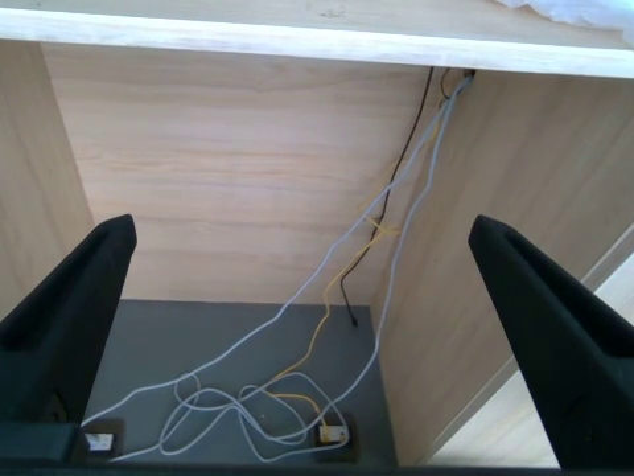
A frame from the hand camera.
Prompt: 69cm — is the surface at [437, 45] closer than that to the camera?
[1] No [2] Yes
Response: 2

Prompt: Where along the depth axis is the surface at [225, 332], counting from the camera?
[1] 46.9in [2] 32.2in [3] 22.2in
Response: 1

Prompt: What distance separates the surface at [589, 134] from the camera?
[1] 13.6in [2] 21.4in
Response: 2

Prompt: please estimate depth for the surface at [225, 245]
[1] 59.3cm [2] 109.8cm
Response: 2

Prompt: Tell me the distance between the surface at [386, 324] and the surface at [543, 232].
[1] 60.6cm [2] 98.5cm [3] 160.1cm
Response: 1

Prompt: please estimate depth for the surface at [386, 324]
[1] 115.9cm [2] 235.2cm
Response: 1

